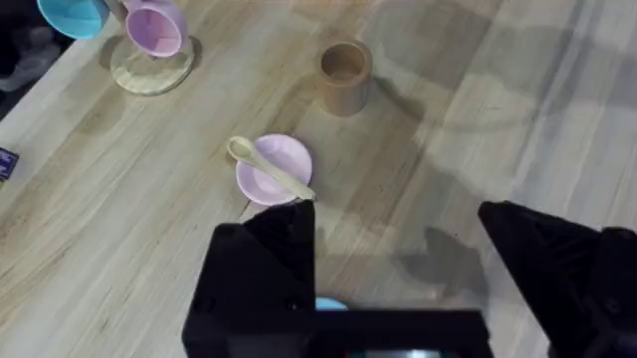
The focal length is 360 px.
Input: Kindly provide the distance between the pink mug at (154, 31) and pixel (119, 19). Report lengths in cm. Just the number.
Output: 3.8
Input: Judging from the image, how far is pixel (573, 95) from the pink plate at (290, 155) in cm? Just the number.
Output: 31.6
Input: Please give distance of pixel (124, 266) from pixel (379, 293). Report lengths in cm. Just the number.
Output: 25.2
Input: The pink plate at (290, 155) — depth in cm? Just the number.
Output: 38.4
